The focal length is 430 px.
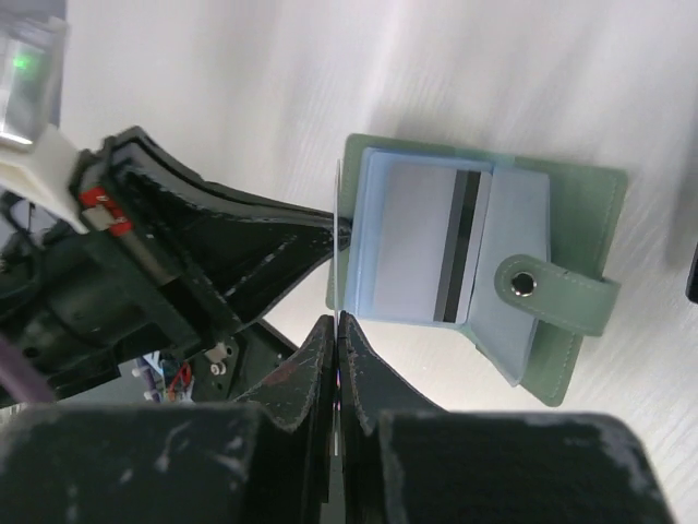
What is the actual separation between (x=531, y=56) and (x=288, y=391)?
0.208 metres

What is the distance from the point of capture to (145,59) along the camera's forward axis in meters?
0.381

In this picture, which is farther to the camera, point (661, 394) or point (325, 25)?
point (325, 25)

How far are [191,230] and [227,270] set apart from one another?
0.096 ft

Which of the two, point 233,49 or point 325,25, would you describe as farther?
point 233,49

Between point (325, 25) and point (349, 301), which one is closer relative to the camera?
point (349, 301)

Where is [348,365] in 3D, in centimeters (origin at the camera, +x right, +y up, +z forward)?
(0.0, -2.3, 9.8)

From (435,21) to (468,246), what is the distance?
126mm

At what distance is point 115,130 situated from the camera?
427 millimetres

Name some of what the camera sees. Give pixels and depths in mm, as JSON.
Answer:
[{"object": "sage-green folding card holder", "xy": [573, 213], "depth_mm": 194}]

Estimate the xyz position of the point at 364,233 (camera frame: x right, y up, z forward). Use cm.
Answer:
(0.8, 1.7, 22.4)

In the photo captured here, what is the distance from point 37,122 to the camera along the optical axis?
0.145 meters

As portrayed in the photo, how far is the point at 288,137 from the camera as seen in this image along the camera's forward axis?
305 millimetres

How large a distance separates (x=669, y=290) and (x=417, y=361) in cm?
14.1

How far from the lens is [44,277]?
0.577 ft

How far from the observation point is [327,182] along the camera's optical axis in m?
0.292

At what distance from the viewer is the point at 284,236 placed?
8.57 inches

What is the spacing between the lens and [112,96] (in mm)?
419
